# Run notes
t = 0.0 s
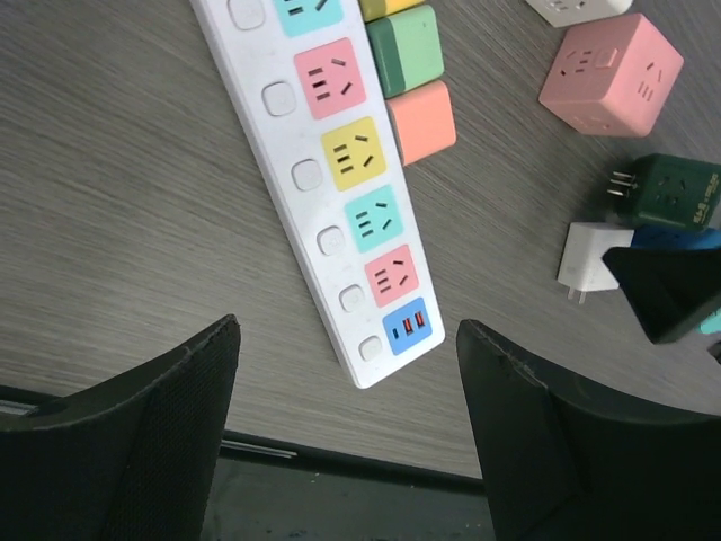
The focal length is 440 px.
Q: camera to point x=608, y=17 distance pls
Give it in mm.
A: Roughly 295 mm.
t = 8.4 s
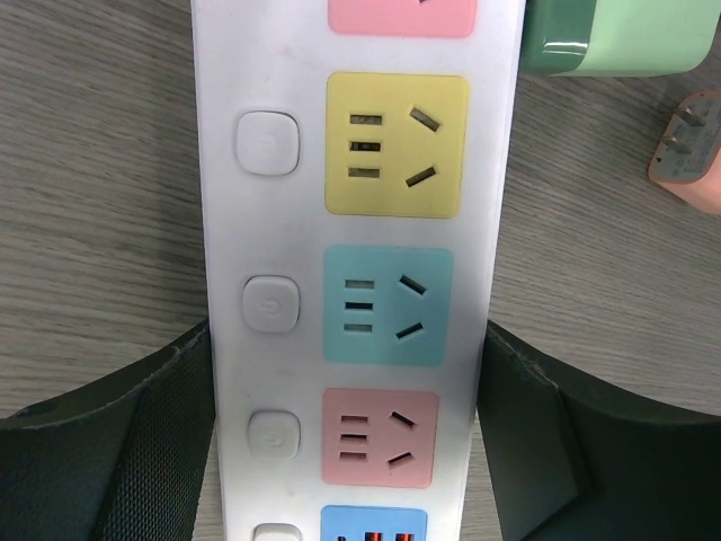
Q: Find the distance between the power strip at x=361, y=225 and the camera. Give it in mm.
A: Roughly 112 mm.
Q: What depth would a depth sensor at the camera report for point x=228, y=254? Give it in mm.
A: Roughly 115 mm.
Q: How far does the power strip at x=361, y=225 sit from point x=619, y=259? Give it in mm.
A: Roughly 165 mm.
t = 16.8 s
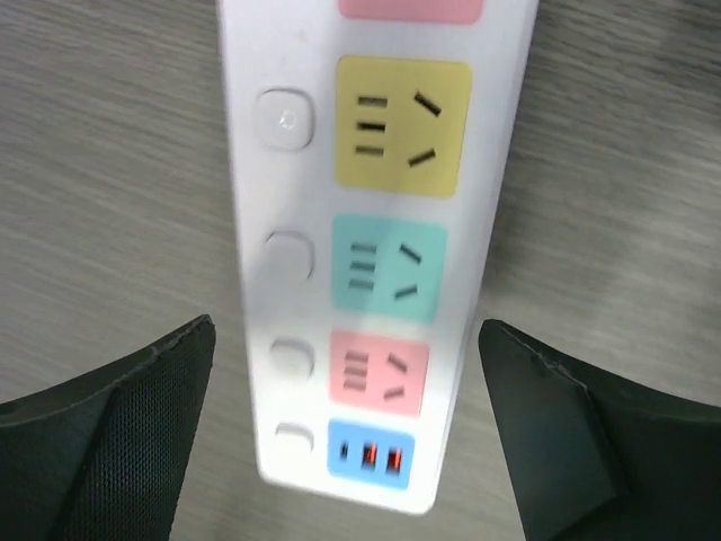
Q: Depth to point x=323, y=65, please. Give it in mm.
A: Roughly 111 mm.
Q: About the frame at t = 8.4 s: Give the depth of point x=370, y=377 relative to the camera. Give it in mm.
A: Roughly 125 mm.
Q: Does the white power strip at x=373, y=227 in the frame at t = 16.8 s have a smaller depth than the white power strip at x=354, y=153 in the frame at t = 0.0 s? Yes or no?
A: Yes.
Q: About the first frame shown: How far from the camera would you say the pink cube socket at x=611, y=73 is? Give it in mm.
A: Roughly 286 mm.
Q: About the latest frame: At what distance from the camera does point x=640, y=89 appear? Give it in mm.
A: Roughly 124 mm.
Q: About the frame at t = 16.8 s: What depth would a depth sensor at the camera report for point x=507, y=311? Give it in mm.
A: Roughly 166 mm.
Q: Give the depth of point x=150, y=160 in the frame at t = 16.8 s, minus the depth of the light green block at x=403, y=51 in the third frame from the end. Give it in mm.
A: -77 mm.
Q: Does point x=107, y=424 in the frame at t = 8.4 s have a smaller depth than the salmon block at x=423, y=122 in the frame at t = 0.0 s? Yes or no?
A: Yes.
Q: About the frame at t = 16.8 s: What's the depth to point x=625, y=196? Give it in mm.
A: Roughly 138 mm.
